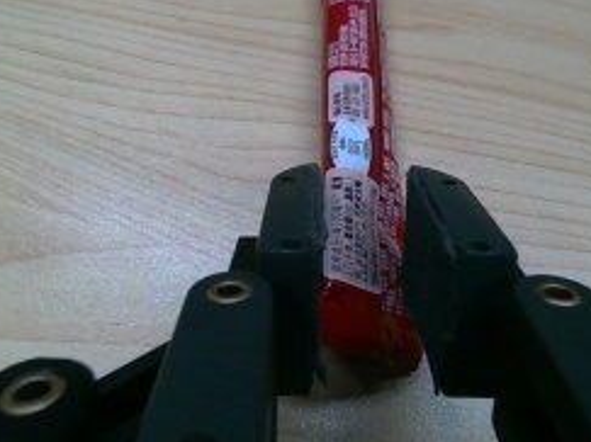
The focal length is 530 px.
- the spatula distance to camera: no spatula in this image
